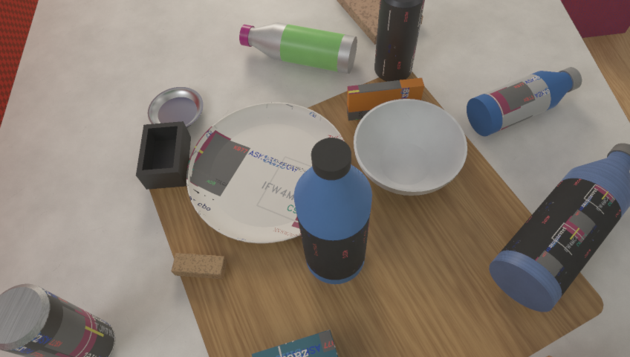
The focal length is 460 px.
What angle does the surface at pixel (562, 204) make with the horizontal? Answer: 32 degrees
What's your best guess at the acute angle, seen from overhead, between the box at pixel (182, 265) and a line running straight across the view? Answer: 5 degrees
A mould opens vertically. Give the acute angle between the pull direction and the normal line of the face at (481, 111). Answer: 90 degrees
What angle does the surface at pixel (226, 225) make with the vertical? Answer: 69 degrees
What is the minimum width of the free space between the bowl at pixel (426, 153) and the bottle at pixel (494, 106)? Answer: 4.2 cm
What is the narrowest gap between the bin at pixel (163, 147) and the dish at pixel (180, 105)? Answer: 0.5 cm
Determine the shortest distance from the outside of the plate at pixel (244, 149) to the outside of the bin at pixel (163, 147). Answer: 0.4 cm
